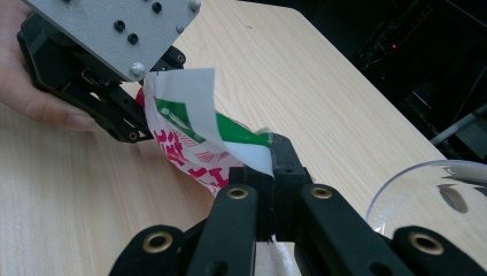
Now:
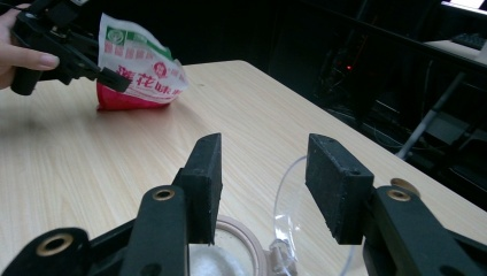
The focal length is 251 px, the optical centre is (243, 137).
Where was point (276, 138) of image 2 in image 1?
[324, 109]
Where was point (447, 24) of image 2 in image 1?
out of view
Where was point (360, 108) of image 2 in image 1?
[392, 94]
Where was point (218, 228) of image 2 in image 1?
hidden
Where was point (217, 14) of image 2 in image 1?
out of view
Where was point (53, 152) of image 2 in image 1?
hidden
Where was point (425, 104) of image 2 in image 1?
[464, 105]
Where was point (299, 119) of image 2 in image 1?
[350, 92]
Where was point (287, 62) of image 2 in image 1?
[331, 25]
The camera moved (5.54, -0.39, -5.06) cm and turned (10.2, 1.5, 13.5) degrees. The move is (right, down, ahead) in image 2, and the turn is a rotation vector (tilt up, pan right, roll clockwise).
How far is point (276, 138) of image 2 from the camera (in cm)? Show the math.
Match in image 1: (324, 109)
Lens distortion: small
Corrected for the turn = (324, 109) rotated by (-10.2, -1.5, -13.5) degrees = (313, 136)
Parallax in x = 313 - 276 = 37 px
Pixels from centre = 313 - 243 = 70 px
Depth = (focal length × move right - pixels from centre × move ahead) / parallax = (251 × 5.54 - 70 × (-5.06)) / 37 = (1390.54 - (-354.2)) / 37 = 1744.74 / 37 = 47.2 cm
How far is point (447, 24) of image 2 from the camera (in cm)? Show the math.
Match in image 1: out of view, so can't triangulate
Depth ≈ 136.3 cm
